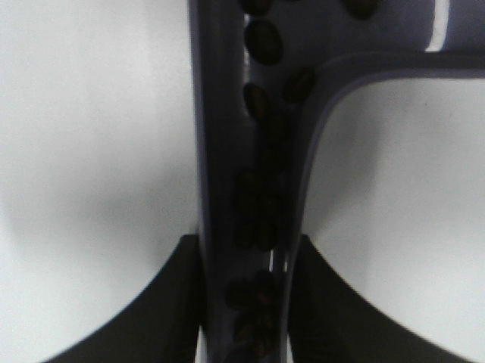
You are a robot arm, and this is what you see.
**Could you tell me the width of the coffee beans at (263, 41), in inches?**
Around 0.4 inches across.

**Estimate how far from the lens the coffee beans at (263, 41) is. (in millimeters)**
I'd estimate 106 millimeters.

